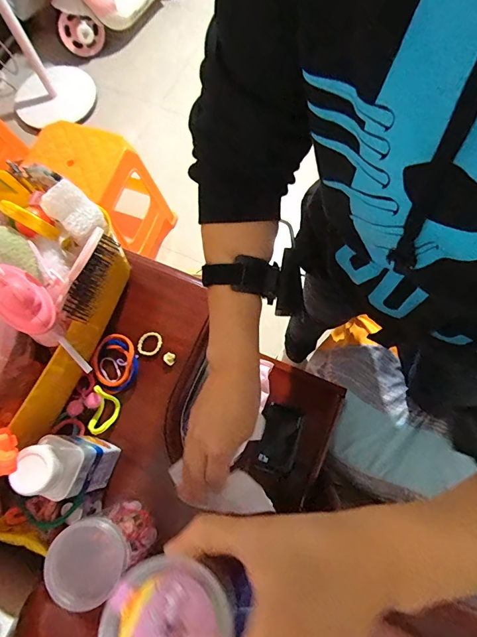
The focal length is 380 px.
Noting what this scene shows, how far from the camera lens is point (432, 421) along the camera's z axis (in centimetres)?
78.1

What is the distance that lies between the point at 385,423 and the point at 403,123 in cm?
68.7

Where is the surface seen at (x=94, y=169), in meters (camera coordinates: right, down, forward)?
(-0.398, -0.411, 1.056)

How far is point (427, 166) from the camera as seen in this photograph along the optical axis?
0.20 metres

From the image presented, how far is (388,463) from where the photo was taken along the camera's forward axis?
73.0 centimetres

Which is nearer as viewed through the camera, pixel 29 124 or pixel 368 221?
pixel 368 221

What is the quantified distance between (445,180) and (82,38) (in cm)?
192.2

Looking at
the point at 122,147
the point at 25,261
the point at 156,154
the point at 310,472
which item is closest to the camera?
the point at 25,261

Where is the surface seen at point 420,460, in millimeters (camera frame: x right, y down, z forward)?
(352, 275, 740)

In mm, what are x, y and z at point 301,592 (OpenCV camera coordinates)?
(31, 134, 187)

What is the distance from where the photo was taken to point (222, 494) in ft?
1.37

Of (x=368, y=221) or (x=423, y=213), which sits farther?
(x=368, y=221)

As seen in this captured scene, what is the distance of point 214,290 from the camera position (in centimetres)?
38.5

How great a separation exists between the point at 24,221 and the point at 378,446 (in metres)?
0.70

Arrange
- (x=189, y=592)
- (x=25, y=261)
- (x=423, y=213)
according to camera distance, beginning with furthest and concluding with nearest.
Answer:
(x=25, y=261) → (x=423, y=213) → (x=189, y=592)

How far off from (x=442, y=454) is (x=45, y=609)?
2.304 feet

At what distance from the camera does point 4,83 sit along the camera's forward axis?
1.64 metres

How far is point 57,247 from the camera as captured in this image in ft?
1.25

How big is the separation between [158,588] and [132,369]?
0.29 meters

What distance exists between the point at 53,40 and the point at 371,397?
5.929ft

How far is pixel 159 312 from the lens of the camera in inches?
20.12

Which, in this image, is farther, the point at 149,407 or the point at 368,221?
the point at 149,407

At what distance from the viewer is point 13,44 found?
64.07 inches
